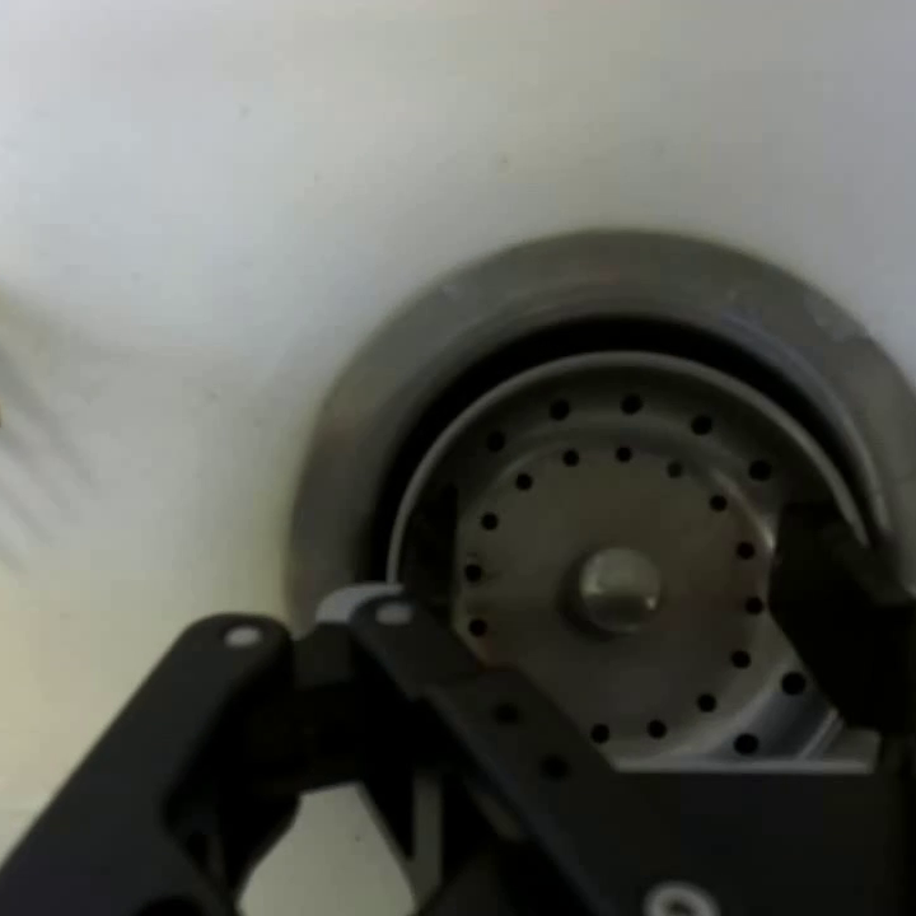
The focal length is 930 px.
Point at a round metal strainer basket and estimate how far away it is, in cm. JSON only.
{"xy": [603, 485], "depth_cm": 15.6}
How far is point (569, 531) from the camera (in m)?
0.16
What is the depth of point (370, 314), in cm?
15.5
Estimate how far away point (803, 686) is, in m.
0.16
